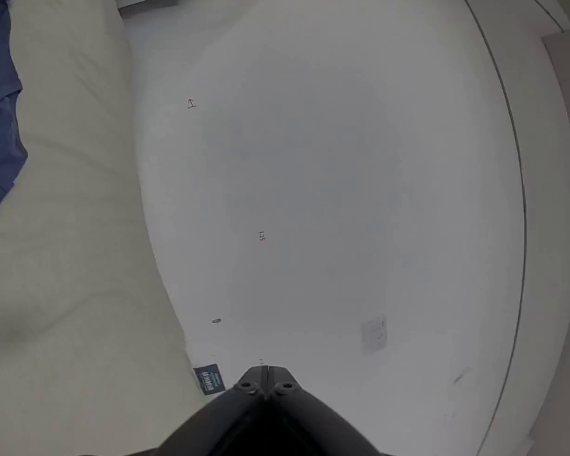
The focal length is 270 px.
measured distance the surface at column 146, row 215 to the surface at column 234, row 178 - 16.2 inches
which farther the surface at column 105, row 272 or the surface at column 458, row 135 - The surface at column 458, row 135
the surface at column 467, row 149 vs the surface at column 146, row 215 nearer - The surface at column 146, row 215
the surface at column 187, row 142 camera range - 41.5 inches
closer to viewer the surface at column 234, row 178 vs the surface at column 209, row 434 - The surface at column 209, row 434
